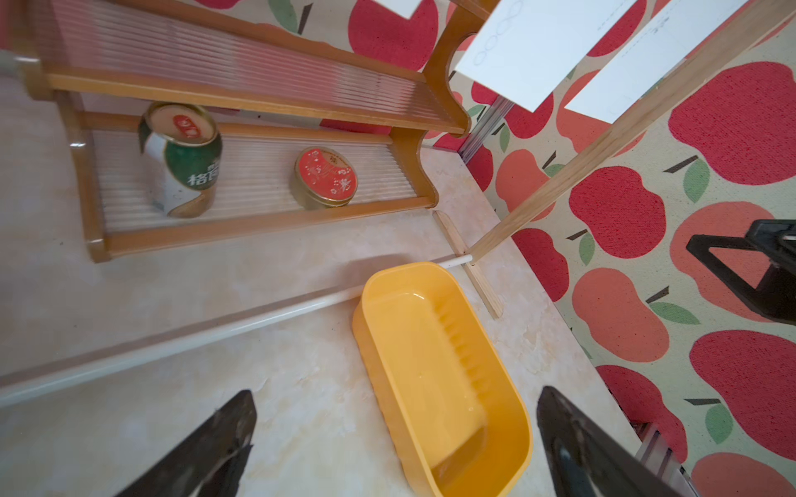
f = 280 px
sideways alignment to the green can at (178, 130): 19 centimeters to the left
remaining stroke from the gripper tips to the green can at (178, 130): 20 centimeters
Image vertical correction to aim the gripper at the green can at (178, 130): up
